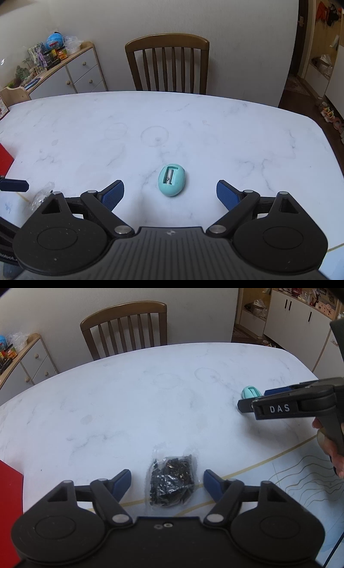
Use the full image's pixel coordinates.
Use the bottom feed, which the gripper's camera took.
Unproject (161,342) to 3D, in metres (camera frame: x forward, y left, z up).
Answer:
(0.791, 0.039, 0.513)

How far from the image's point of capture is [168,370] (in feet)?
0.883

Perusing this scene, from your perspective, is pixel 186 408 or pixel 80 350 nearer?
pixel 186 408

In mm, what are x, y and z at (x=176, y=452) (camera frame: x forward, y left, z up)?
(185, -9, -20)

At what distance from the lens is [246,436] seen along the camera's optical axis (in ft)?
0.630

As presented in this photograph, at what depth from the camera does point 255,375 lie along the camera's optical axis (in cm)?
26.2

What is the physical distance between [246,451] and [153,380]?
7.14 inches

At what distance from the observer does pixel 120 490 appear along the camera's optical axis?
117mm

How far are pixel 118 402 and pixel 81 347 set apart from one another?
869 mm

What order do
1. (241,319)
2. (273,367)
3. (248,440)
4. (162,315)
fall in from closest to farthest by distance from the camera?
(248,440) → (273,367) → (162,315) → (241,319)

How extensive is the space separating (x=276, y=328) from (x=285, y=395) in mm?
2367

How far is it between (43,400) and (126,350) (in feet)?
2.278

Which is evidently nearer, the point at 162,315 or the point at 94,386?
the point at 94,386

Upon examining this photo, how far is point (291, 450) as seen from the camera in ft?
0.576

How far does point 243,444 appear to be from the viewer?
0.611 feet

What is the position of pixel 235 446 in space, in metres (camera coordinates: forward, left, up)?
(0.185, -0.082, -0.014)

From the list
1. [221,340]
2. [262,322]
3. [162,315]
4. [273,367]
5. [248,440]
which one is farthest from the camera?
[262,322]

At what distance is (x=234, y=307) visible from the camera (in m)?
0.771

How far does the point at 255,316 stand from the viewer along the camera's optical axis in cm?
168.9

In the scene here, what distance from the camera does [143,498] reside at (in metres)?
0.158

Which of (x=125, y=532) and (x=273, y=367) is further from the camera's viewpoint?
(x=273, y=367)

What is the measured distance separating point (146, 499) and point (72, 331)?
1002 millimetres

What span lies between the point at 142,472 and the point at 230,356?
0.955ft
